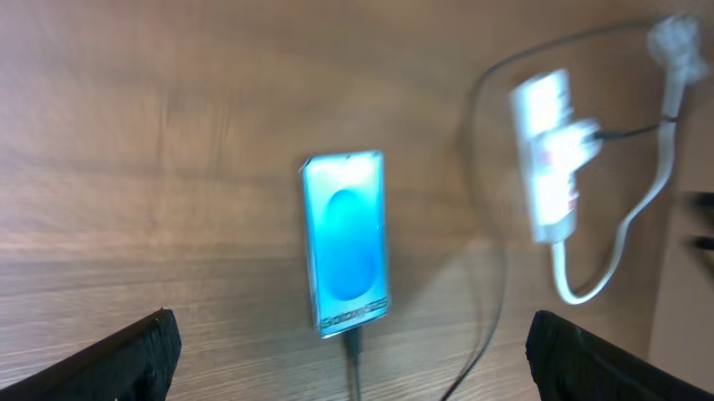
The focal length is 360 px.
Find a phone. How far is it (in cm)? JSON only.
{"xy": [343, 177], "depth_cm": 28.9}
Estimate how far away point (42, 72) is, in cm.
18.9
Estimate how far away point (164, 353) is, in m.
0.09
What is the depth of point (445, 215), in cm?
37.0
